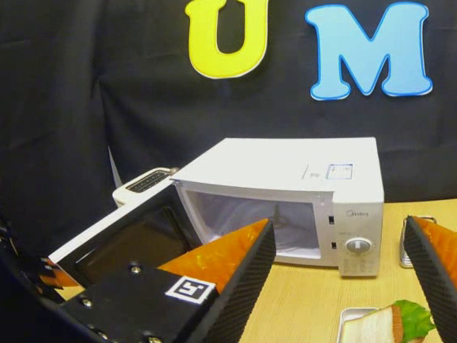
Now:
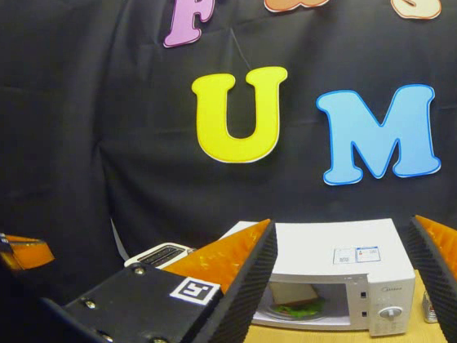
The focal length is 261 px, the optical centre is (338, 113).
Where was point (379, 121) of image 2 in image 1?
[369, 35]
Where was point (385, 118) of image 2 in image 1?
[375, 33]
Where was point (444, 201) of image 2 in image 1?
[433, 126]
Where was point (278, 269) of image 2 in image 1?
[245, 184]
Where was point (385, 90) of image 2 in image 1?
[376, 5]
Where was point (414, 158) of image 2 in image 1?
[405, 77]
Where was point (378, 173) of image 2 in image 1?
[366, 89]
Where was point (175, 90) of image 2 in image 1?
[170, 16]
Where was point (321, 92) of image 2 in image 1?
[310, 6]
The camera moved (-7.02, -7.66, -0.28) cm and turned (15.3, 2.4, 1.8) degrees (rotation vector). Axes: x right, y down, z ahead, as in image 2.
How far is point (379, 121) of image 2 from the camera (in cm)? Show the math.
Match in image 1: (369, 35)
Lens distortion: too large to triangulate
Depth ≈ 78.0 cm
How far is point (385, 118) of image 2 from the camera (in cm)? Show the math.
Match in image 1: (375, 33)
Lens distortion: too large to triangulate
Depth ≈ 78.0 cm
